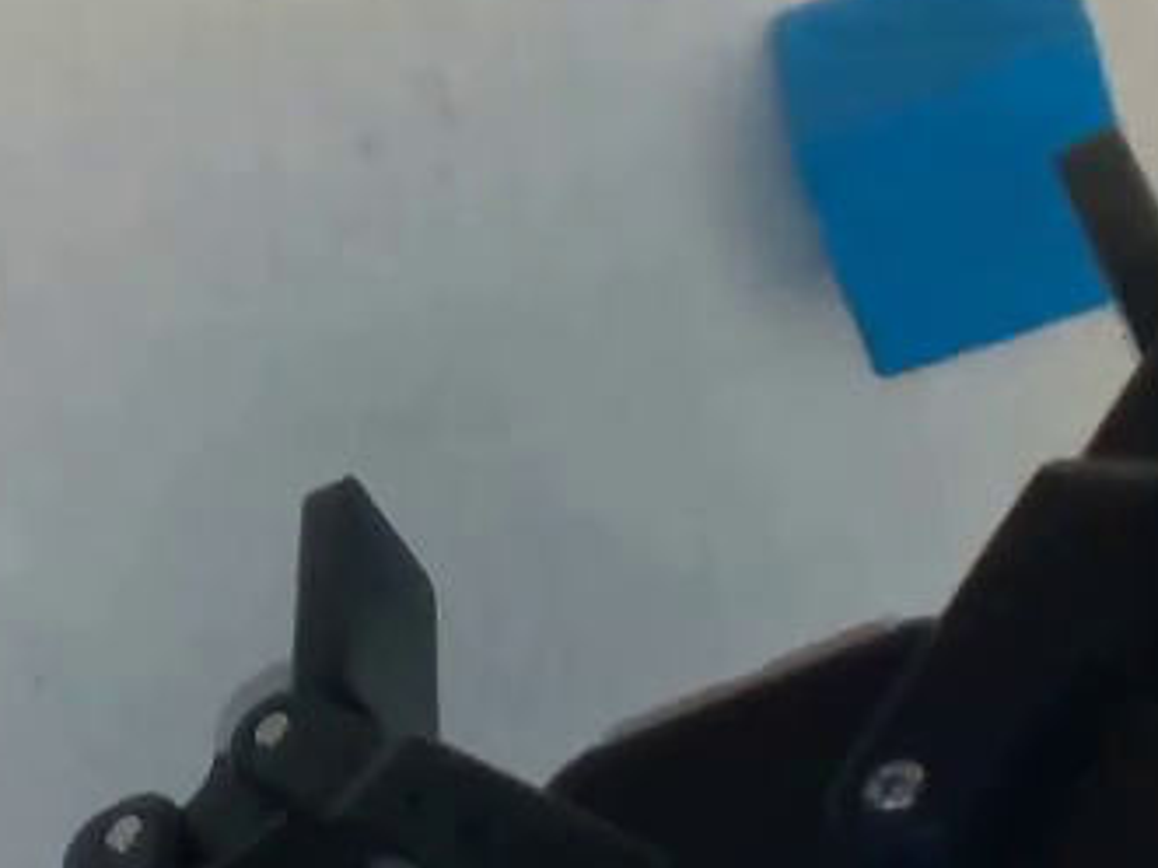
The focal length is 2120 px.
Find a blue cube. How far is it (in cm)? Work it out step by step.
Pixel: (942, 141)
Edge pixels: (805, 200), (1109, 94)
Span in pixels = √((1109 - 805)² + (200 - 94)²) = 322 px
Real span ≈ 4.9 cm
Distance = focal length · real span / span in pixels = 2120 · 4.9 / 322 = 32.3 cm
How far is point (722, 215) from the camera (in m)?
0.402
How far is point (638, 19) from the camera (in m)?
0.379
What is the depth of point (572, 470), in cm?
44.1
